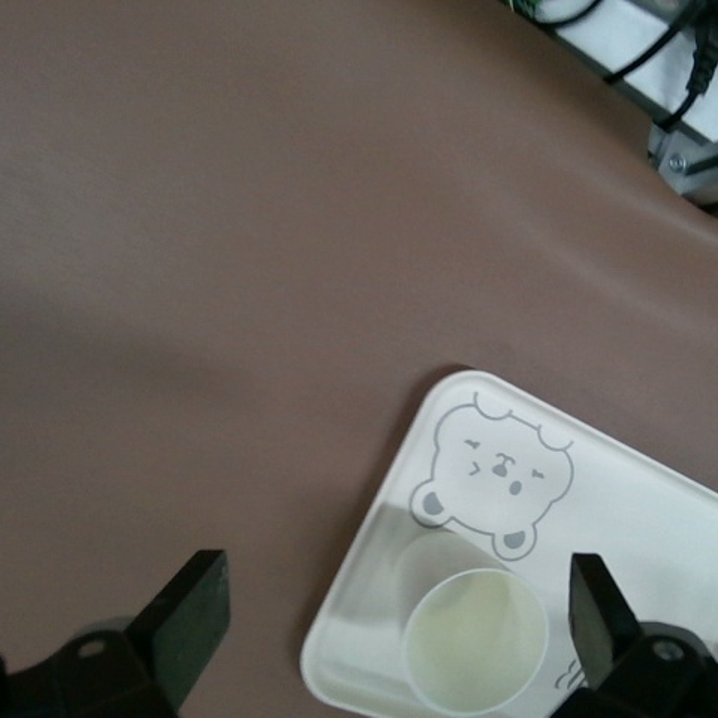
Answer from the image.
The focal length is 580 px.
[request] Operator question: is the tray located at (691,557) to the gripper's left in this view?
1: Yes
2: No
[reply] 2
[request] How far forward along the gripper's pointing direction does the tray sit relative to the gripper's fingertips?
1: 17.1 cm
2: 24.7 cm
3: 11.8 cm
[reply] 2
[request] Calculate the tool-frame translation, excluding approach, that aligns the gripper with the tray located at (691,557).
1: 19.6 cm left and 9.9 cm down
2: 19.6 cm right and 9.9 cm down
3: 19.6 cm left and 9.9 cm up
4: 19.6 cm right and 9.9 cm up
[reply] 2
